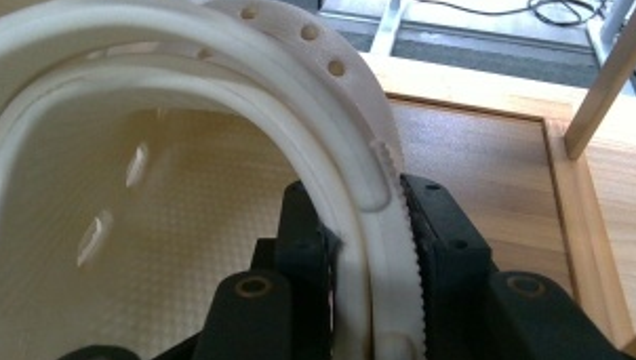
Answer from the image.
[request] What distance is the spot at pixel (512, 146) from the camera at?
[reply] 26.9 centimetres
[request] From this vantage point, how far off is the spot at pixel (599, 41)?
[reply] 156.0 centimetres
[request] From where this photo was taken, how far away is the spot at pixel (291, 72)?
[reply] 8.0 centimetres
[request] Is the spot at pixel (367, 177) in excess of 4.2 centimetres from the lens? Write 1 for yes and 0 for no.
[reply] 1
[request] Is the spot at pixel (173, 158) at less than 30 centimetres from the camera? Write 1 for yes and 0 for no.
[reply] 1
